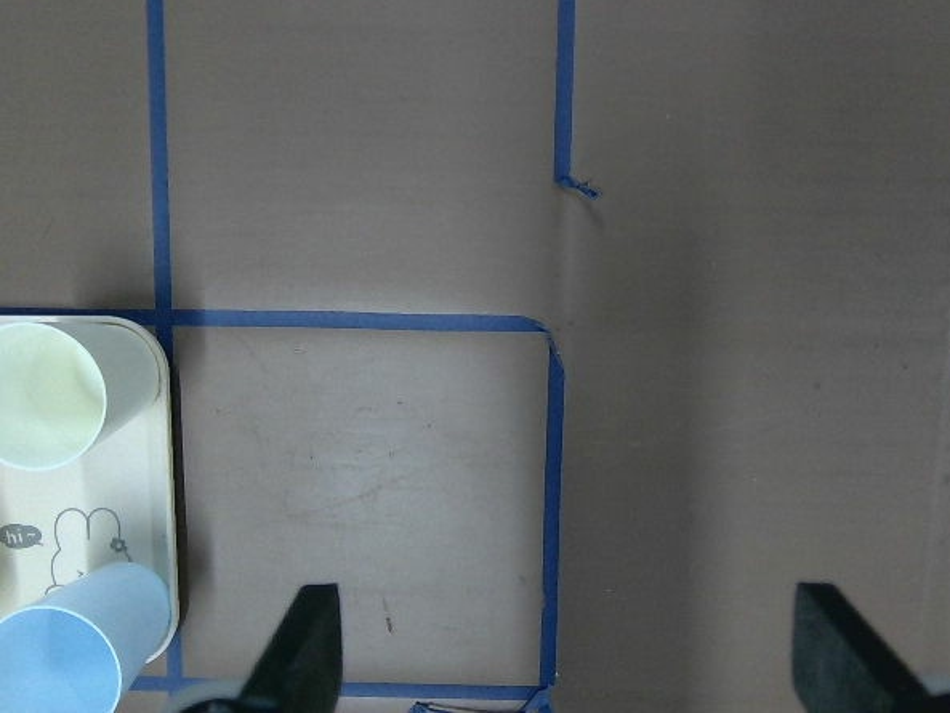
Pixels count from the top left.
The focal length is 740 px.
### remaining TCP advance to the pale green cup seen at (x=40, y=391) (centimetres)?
approximately 29.2cm

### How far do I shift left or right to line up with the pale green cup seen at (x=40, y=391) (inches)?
left by 12.1in

